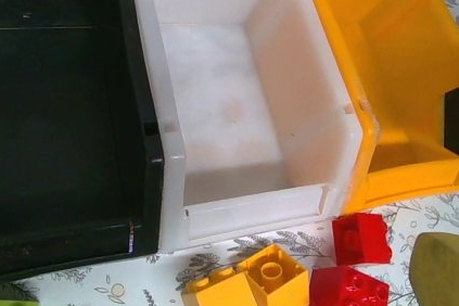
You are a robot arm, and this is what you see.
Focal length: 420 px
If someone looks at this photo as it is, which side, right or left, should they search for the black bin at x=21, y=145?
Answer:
Left.
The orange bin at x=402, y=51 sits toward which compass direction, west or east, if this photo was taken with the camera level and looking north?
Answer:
East.
